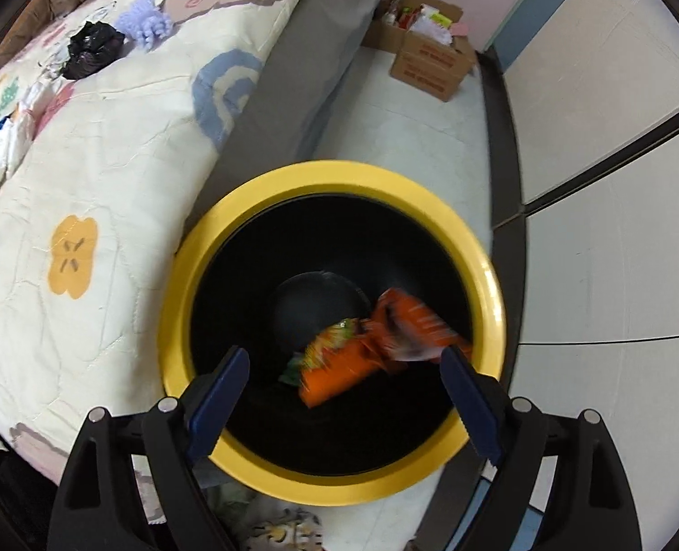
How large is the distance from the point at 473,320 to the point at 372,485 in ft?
0.538

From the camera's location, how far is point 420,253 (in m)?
0.253

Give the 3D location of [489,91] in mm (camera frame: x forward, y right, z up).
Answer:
(958, 705, 871)

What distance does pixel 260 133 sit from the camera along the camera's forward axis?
0.833 ft

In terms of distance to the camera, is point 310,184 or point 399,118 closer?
point 310,184

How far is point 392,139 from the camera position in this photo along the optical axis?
34.18 inches

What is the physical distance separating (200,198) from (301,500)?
23.8 centimetres

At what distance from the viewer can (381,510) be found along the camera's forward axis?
601 millimetres

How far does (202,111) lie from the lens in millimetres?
147

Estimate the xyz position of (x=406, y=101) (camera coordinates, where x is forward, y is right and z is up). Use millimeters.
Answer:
(919, 261, 686)

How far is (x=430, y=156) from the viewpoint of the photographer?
0.884 m

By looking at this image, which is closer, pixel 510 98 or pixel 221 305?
pixel 221 305

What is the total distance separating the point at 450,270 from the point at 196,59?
0.279m

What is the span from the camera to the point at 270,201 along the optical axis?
0.656 feet

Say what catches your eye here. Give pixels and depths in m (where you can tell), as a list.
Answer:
- blurred orange snack wrapper (381, 340)
- glossy yellow-rimmed round plastic bin (488, 268): 0.212 m

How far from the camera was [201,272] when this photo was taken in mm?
183

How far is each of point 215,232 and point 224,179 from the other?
0.053 m

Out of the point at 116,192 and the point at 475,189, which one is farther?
the point at 475,189
